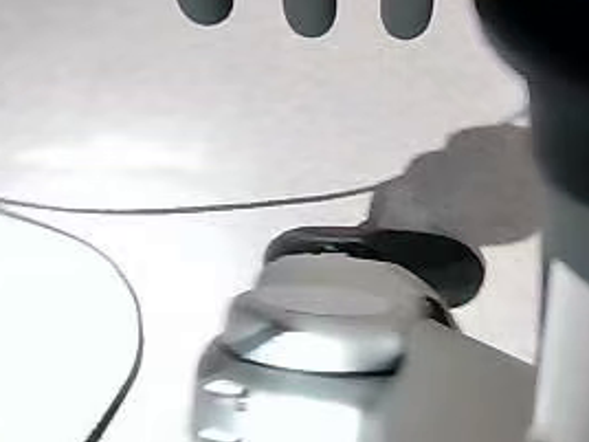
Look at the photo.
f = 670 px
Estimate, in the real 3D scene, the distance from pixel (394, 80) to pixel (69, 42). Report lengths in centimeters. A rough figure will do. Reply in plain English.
They're about 29 cm apart.
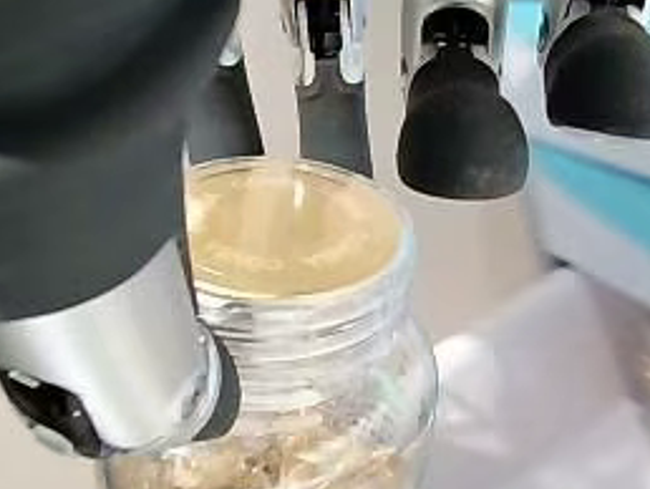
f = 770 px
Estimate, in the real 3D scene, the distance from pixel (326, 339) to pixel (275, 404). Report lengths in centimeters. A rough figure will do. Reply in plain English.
They're about 1 cm apart.
